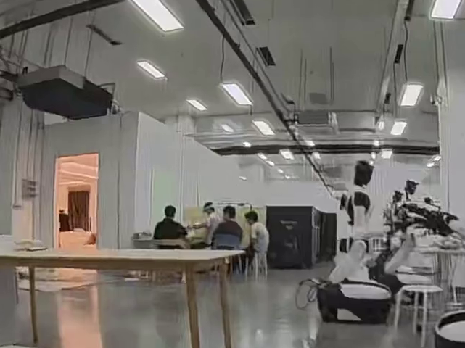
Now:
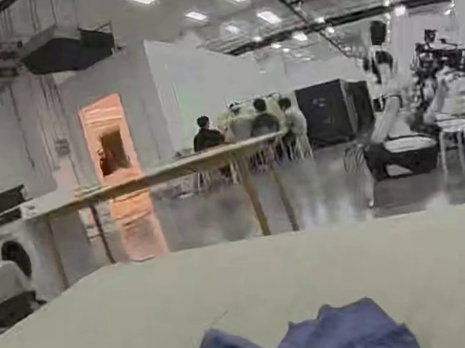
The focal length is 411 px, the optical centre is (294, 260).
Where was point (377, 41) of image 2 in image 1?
[360, 182]
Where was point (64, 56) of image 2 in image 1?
[60, 100]
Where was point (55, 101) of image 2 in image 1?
[38, 140]
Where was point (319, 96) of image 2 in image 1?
[288, 218]
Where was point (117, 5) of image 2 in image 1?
[127, 68]
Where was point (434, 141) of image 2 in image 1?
[390, 295]
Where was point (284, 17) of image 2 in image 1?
[277, 132]
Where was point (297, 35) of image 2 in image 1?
[284, 152]
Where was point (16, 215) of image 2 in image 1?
out of view
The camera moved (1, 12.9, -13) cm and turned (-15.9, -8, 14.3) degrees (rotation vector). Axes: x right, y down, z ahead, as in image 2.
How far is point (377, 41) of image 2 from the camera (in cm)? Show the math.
In image 1: (360, 182)
Lens distortion: too large to triangulate
Depth ≈ 351.2 cm
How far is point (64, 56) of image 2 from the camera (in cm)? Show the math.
In image 1: (60, 100)
Lens distortion: too large to triangulate
Depth ≈ 587.9 cm
